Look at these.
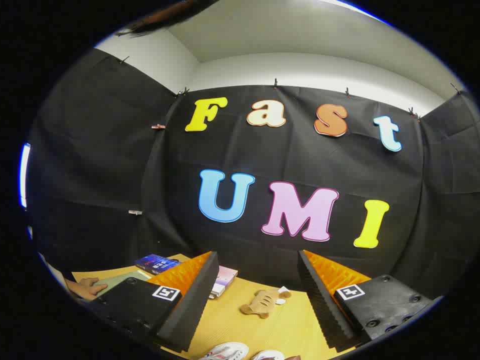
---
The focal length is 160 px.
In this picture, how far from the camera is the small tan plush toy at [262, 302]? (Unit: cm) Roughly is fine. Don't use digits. forty-four centimetres
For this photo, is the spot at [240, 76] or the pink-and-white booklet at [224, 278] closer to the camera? the pink-and-white booklet at [224, 278]
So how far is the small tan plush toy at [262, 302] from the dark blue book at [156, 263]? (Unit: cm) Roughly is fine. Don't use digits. fifty-four centimetres
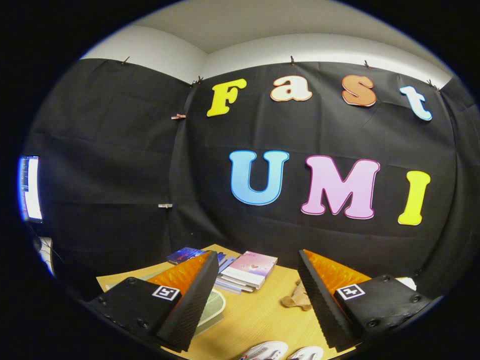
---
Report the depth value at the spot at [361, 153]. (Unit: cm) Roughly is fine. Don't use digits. fifty-eight centimetres
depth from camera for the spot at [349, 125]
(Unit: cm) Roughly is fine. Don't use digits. sixty-one centimetres
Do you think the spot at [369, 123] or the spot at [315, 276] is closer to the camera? the spot at [315, 276]
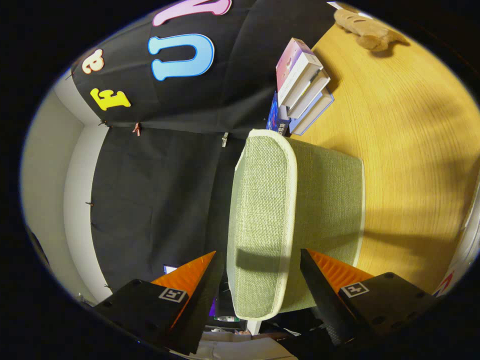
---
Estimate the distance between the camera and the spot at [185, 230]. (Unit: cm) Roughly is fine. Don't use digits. ninety-nine centimetres
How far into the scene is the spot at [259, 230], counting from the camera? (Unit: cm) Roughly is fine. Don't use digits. fourteen centimetres
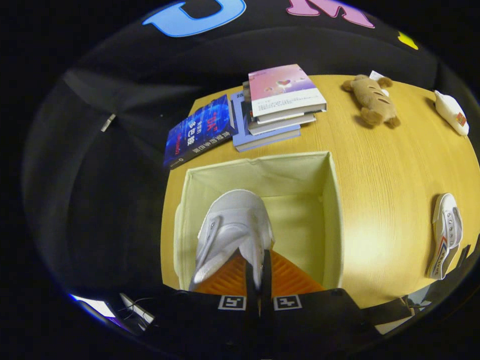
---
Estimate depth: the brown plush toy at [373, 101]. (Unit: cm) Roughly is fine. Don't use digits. twenty-five centimetres
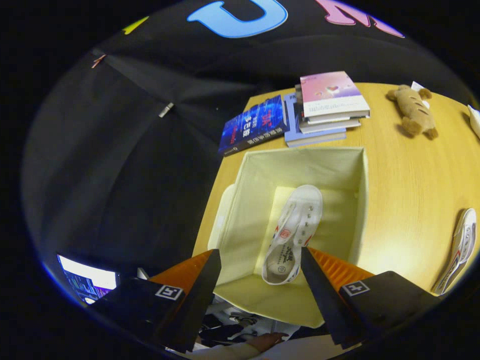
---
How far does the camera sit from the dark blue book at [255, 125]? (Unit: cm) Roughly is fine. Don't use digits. forty-seven centimetres
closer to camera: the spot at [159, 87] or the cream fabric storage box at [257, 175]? the cream fabric storage box at [257, 175]
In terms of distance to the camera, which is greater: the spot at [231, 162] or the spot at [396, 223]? the spot at [231, 162]
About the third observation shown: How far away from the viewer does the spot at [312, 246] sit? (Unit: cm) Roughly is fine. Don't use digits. seventeen centimetres
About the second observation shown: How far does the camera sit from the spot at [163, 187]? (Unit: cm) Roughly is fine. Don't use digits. one hundred nine centimetres
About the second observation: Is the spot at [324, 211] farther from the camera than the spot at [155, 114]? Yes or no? no
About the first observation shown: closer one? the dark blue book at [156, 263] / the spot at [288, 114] the dark blue book at [156, 263]
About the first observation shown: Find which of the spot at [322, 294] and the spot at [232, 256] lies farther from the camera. the spot at [232, 256]
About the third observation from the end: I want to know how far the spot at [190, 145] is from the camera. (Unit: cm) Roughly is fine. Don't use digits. one hundred eight centimetres
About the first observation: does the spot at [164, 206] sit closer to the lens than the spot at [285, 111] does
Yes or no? no
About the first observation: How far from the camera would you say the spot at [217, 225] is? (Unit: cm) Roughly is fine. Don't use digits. eighty-nine centimetres
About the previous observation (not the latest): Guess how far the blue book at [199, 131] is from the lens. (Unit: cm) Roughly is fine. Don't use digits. forty-two centimetres
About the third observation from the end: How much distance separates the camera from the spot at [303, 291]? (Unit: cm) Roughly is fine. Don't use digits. sixteen centimetres
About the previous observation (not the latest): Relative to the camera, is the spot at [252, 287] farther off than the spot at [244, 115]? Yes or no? no
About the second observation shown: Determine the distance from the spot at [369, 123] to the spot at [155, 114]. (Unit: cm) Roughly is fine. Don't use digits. one hundred thirty-seven centimetres
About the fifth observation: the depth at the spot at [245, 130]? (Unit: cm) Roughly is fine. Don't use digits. forty-nine centimetres
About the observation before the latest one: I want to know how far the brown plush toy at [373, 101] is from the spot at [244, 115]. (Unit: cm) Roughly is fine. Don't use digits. thirty-four centimetres
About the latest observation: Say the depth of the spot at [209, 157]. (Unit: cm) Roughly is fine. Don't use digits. ninety-one centimetres
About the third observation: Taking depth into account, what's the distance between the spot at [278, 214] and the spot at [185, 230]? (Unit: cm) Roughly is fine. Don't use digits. one hundred centimetres
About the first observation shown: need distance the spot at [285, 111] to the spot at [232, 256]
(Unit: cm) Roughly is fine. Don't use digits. one hundred one centimetres
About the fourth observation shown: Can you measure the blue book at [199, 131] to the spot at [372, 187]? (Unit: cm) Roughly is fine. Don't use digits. forty-four centimetres
